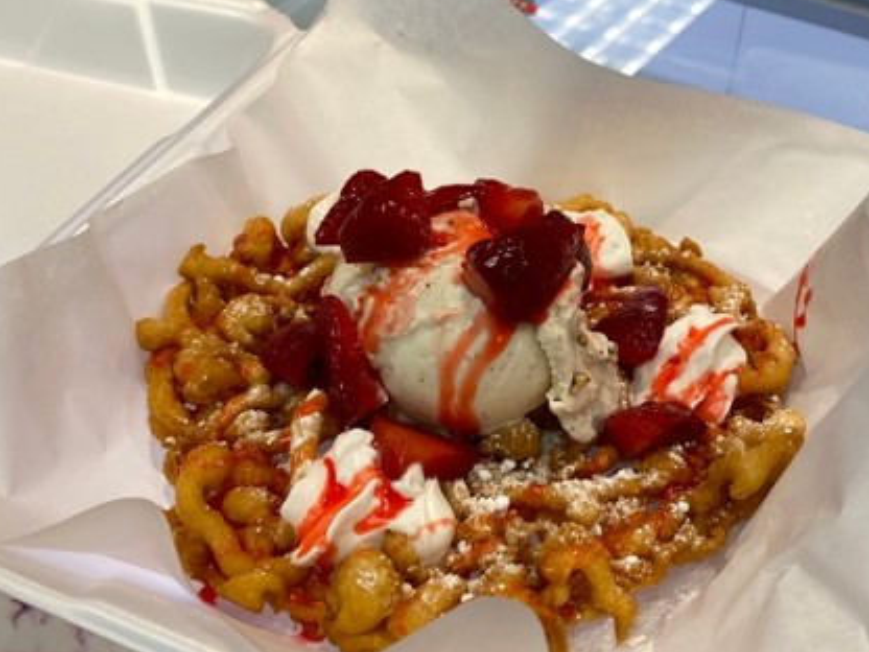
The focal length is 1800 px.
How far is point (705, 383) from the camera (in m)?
0.514
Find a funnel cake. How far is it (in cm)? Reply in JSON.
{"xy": [456, 410], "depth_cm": 51.2}
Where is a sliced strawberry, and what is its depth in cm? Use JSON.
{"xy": [347, 364], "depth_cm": 51.4}
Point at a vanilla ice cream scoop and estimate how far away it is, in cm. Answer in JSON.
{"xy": [443, 337], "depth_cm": 50.7}
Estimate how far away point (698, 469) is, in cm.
49.8
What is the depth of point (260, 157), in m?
0.594
